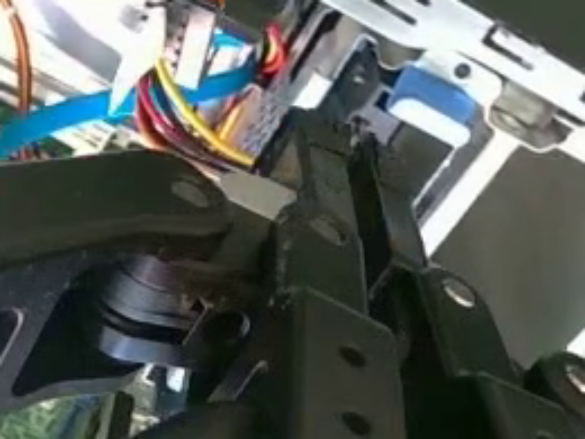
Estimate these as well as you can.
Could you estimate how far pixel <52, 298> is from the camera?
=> Roughly 9.8 centimeters.
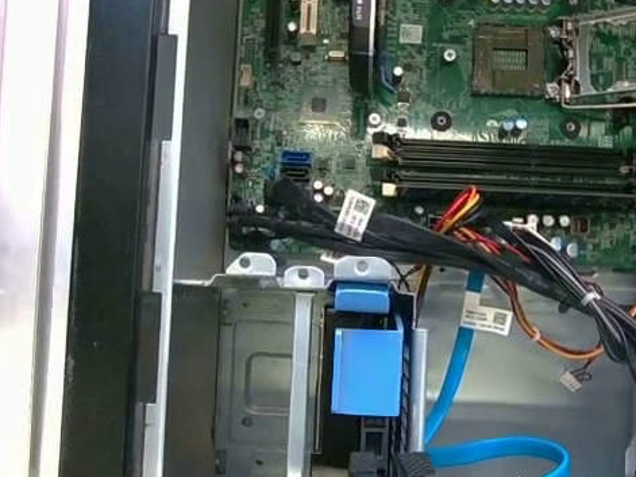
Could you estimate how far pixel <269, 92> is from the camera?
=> Roughly 32.0 centimeters.
